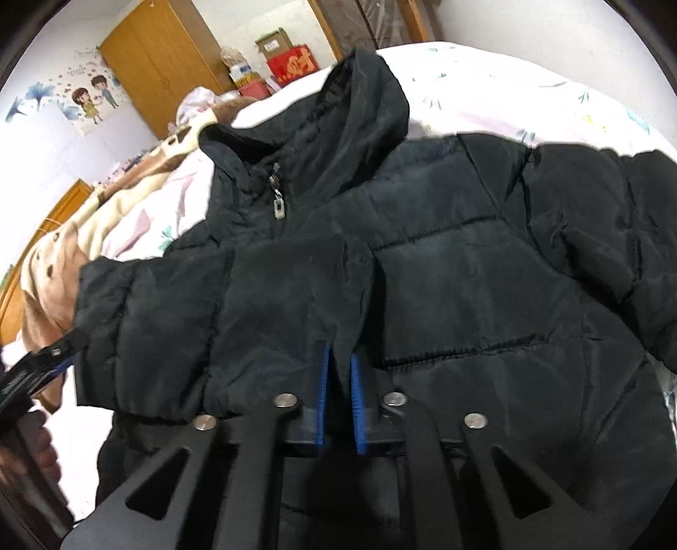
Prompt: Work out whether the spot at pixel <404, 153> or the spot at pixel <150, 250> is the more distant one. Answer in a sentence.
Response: Between the spot at pixel <404, 153> and the spot at pixel <150, 250>, the object deeper in the scene is the spot at pixel <150, 250>.

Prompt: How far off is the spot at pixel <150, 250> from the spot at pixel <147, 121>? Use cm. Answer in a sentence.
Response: The estimated distance from the spot at pixel <150, 250> to the spot at pixel <147, 121> is 229.2cm.

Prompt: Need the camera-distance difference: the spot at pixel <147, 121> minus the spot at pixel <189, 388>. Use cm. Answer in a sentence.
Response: From the viewpoint, the spot at pixel <147, 121> is farther than the spot at pixel <189, 388> by approximately 140.2cm.

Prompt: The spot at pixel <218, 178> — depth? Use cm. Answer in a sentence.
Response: The spot at pixel <218, 178> appears at a camera distance of 29.7cm.

